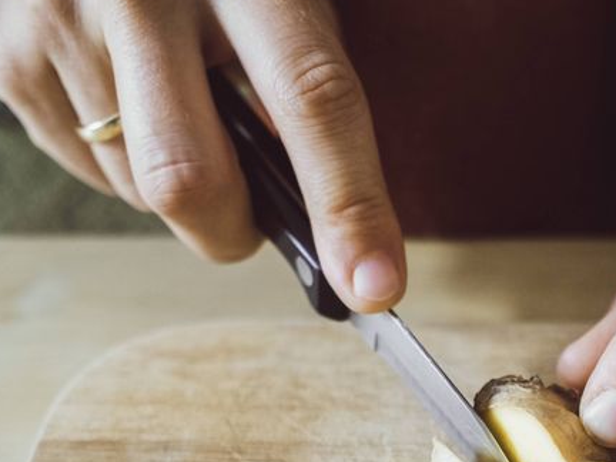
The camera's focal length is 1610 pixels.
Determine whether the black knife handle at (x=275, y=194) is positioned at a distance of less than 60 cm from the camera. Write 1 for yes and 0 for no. 1
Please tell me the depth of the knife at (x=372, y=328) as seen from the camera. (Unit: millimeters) About 414 mm.
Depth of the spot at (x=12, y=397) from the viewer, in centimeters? About 45.4 cm.
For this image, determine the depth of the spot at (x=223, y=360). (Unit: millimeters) About 449 mm.
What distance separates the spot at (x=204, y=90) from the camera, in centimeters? About 39.8 cm.
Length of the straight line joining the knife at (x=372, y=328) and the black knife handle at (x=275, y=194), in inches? About 1.7 in.
